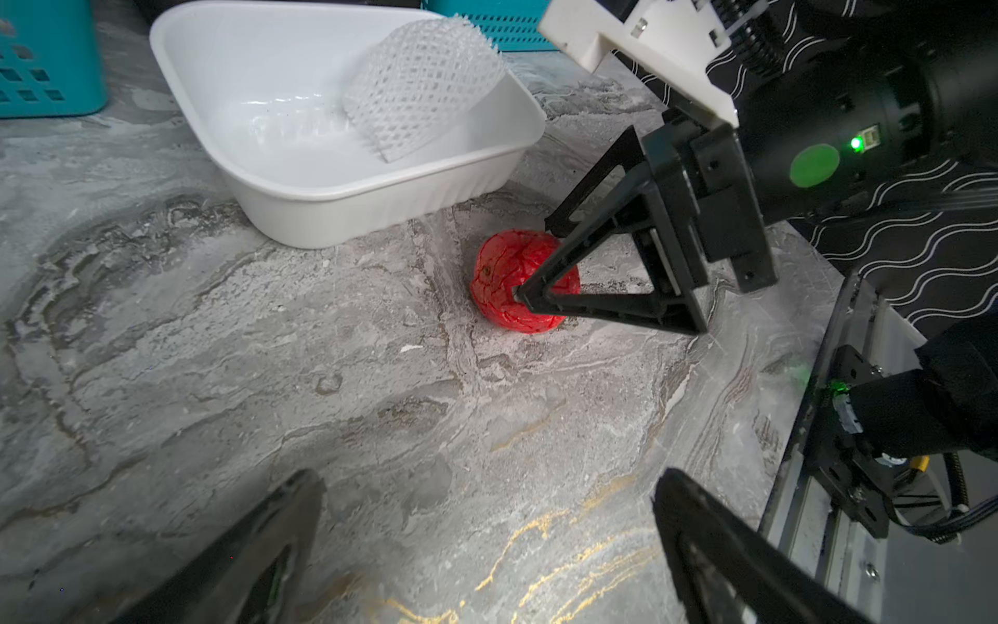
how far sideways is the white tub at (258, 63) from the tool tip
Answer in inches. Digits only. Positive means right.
-6.6

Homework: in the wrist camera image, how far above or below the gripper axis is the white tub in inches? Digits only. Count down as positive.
-4.5

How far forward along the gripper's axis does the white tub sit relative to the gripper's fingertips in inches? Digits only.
9.1

